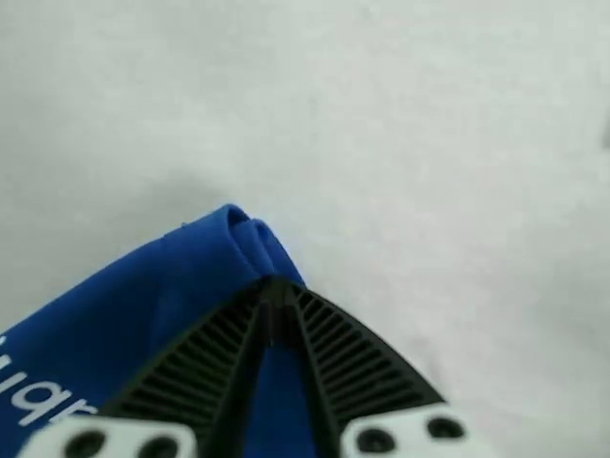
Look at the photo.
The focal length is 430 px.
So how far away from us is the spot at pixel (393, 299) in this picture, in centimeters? 14.2 centimeters
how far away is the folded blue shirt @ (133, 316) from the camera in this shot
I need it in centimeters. 12.9 centimeters
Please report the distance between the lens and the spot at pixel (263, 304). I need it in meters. 0.111 meters
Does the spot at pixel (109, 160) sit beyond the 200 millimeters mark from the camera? no
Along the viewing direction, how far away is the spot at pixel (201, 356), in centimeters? 9.4 centimeters
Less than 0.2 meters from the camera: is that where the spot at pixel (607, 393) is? yes
